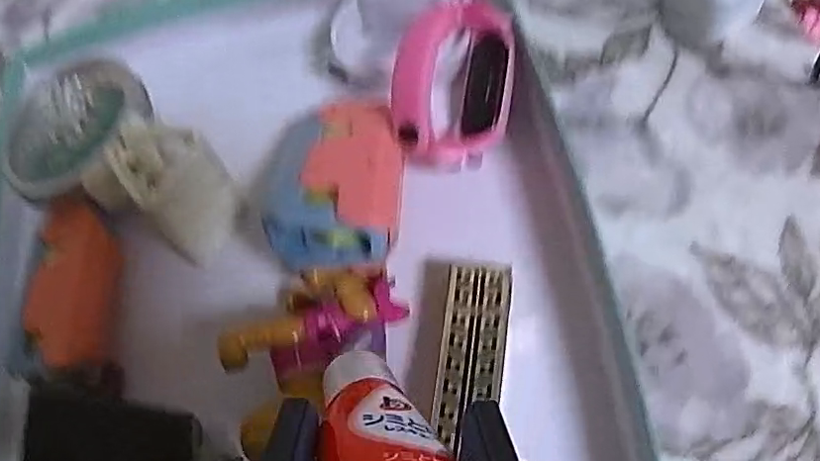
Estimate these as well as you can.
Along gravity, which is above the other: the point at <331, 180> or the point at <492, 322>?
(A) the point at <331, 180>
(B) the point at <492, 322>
(A) the point at <331, 180>
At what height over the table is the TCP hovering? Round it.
3 in
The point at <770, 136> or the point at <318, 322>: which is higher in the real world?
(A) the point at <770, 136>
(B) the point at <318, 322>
(B) the point at <318, 322>
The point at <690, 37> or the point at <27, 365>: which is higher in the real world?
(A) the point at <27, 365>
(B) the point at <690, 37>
(A) the point at <27, 365>
